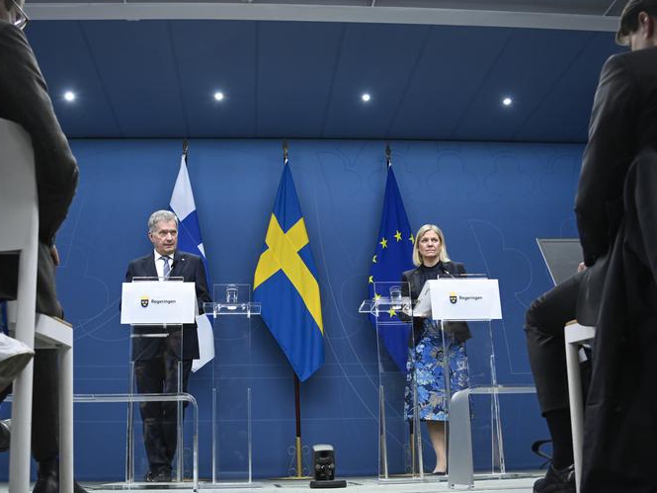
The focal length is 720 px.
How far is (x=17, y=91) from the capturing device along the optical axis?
1.42 meters

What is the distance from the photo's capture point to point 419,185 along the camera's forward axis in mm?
6378

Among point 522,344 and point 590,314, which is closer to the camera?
point 590,314

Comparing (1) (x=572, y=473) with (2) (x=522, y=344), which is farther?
(2) (x=522, y=344)

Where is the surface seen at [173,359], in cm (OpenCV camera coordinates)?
(-83, 60, 379)

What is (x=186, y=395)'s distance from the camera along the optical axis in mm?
3410

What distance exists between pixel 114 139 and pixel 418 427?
3.71 meters

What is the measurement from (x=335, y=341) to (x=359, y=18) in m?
2.52

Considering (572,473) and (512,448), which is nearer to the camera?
(572,473)

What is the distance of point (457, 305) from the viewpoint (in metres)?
4.07

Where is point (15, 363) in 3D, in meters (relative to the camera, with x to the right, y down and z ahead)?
(-0.51, 0.19, 1.14)

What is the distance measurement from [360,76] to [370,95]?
288 millimetres

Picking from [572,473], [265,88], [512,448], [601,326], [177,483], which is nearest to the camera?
[601,326]

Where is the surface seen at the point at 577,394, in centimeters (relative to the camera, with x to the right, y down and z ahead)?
(65, 39, 190)

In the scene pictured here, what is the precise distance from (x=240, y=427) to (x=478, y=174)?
3.38 metres

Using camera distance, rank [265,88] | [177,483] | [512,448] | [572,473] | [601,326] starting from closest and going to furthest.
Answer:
1. [601,326]
2. [572,473]
3. [177,483]
4. [512,448]
5. [265,88]

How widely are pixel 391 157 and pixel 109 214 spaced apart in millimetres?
2514

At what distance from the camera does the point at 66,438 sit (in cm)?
171

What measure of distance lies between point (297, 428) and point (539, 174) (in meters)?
3.16

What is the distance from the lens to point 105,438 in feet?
17.6

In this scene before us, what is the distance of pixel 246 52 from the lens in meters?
5.12

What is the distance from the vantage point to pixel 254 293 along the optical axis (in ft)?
19.0

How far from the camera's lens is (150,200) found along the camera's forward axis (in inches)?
238
